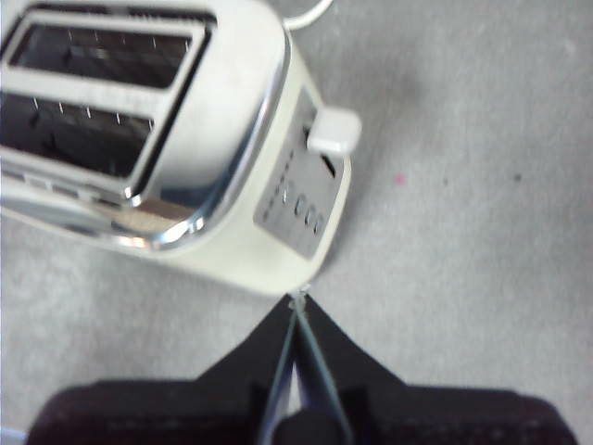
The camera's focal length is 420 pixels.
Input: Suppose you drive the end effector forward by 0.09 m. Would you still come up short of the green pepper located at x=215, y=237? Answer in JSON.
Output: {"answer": null}
